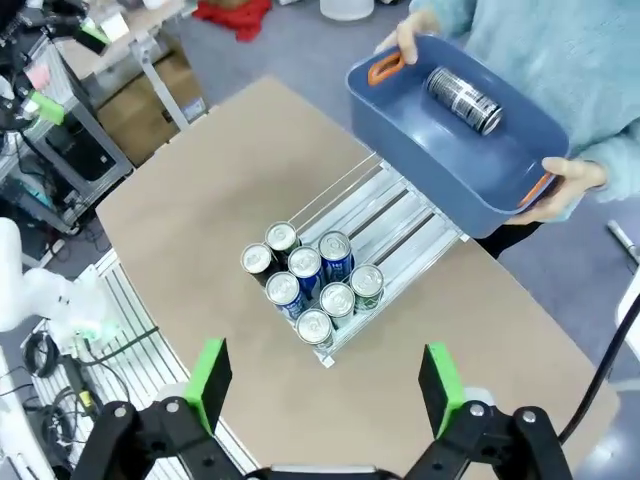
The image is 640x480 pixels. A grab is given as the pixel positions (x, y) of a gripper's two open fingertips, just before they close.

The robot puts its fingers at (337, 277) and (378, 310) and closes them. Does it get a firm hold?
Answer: Yes

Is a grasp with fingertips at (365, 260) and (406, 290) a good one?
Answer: No

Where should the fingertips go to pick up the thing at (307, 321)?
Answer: [[339, 273], [372, 315]]

